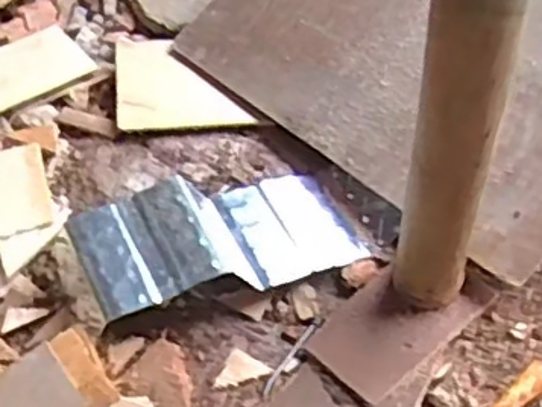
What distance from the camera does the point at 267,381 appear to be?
0.823 m

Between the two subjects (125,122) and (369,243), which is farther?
(125,122)

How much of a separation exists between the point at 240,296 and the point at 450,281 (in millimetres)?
206

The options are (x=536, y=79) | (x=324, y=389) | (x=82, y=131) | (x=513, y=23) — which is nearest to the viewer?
(x=513, y=23)

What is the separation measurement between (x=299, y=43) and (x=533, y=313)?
0.406 m

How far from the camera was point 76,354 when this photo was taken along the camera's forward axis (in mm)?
764

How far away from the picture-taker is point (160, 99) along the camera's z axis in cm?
101.3

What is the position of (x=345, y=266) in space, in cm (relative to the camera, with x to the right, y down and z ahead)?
(7.7, 6.5, 89.1)

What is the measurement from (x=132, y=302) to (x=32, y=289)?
0.432ft

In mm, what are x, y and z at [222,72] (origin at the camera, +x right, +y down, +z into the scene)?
(-58, -157, 1025)

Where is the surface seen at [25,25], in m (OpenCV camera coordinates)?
(-0.316, -0.229, 1.101)

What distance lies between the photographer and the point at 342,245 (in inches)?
36.39

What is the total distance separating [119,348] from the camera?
0.796 metres

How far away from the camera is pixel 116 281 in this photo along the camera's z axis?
0.800m

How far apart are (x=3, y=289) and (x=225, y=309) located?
0.225 meters

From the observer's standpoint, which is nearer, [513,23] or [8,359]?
[513,23]

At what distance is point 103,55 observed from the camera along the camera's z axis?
110.4cm

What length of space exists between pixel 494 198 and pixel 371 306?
165mm

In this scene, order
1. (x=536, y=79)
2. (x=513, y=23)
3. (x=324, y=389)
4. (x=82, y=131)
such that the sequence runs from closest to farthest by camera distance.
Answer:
(x=513, y=23), (x=324, y=389), (x=536, y=79), (x=82, y=131)

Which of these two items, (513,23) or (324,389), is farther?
(324,389)

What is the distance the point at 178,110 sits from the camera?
3.310ft

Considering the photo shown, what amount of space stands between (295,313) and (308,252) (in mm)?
71

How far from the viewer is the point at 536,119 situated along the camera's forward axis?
35.30 inches
